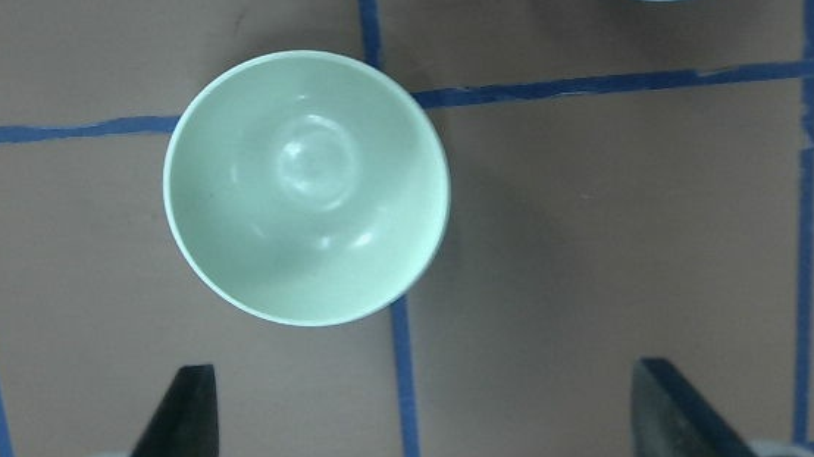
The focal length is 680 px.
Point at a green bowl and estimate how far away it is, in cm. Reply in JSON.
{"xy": [309, 187], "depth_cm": 37.1}
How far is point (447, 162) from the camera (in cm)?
38.2
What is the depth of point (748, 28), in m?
0.372
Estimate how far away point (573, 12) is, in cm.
36.7
